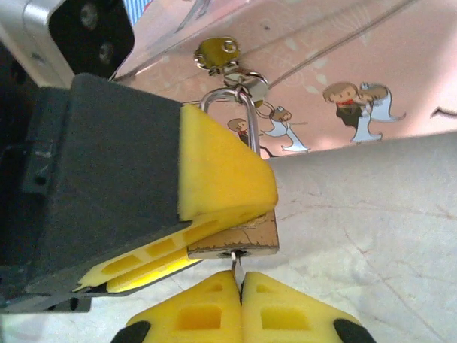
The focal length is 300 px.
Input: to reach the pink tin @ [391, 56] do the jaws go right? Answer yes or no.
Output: yes
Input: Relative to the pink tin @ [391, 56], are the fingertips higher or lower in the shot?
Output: lower
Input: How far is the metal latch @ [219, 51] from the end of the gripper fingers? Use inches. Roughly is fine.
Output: 4 inches
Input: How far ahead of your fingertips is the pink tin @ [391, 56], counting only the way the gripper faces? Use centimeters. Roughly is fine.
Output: 5 centimeters
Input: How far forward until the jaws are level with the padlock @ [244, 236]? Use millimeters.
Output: 7 millimeters
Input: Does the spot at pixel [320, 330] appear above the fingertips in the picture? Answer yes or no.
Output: no
